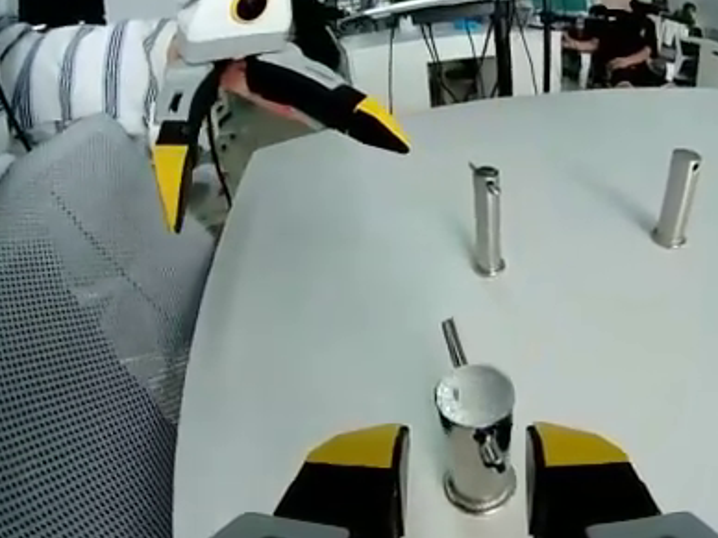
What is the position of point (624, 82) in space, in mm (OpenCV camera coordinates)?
(1443, -1075, 1660)

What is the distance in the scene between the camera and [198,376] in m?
0.204

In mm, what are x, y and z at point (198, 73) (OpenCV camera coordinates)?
(-112, -124, 221)

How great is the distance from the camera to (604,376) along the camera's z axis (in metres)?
0.143

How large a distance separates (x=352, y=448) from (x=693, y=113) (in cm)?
64.0

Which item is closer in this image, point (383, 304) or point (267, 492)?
point (267, 492)

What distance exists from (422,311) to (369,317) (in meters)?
0.029

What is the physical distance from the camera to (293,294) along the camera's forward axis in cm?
24.4

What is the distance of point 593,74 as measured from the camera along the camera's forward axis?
177.5cm

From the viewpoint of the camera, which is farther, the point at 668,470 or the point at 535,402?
the point at 535,402

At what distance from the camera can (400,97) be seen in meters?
1.898

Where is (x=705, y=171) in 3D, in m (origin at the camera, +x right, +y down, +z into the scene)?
(0.325, -0.095, 0.258)

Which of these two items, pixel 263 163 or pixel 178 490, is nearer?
pixel 178 490

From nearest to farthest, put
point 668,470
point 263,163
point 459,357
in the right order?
point 668,470 → point 459,357 → point 263,163

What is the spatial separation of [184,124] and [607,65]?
2.313 metres

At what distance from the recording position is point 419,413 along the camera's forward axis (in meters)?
0.158

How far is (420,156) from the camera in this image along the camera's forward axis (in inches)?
15.07

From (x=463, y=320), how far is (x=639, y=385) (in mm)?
93

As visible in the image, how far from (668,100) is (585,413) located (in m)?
0.621

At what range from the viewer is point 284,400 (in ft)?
0.587

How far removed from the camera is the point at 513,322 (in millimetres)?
184

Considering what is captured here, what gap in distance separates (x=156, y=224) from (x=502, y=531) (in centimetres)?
30.0

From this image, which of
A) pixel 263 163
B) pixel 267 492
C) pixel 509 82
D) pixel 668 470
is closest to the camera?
pixel 668 470
